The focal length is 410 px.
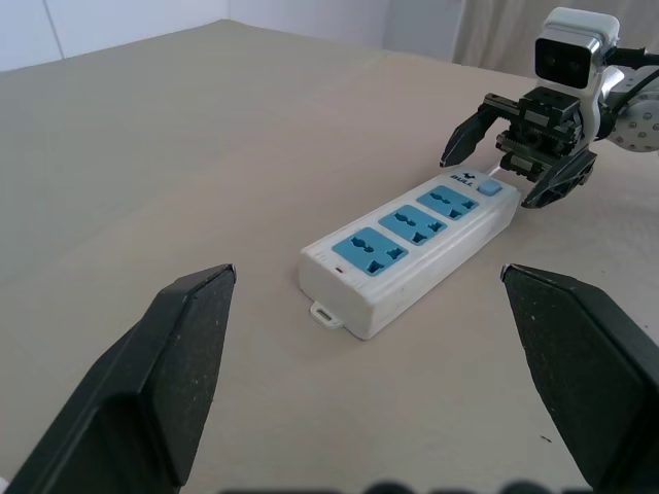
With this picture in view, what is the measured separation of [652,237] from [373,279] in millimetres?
281

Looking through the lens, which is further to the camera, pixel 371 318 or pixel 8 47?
pixel 8 47

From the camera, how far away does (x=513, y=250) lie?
12.47 inches

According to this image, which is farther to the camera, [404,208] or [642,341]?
[404,208]

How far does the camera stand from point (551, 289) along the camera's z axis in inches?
3.18

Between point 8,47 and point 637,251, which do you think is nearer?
point 637,251

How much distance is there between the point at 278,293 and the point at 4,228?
8.38 inches

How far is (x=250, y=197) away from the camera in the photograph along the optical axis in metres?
0.35

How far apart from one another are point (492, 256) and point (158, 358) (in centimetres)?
29.0

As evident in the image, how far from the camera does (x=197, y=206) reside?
1.091 feet

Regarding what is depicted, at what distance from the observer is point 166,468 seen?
0.07 metres

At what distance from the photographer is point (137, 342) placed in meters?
0.06

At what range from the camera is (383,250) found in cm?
24.1

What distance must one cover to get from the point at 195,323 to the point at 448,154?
302 mm

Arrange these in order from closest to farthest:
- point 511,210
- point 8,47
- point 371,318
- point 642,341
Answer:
1. point 642,341
2. point 371,318
3. point 511,210
4. point 8,47

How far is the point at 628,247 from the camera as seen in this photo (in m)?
0.33

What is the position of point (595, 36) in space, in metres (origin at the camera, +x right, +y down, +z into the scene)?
(0.176, -0.141, 0.262)

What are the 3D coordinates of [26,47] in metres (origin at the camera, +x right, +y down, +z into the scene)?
(-0.404, -0.268, 0.528)

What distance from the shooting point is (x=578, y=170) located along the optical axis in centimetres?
29.8

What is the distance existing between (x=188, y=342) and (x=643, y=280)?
340mm

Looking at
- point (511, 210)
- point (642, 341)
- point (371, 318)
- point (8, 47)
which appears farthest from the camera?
point (8, 47)

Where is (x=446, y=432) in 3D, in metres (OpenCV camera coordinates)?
(0.055, 0.088, 0.191)

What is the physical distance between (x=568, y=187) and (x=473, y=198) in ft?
0.26
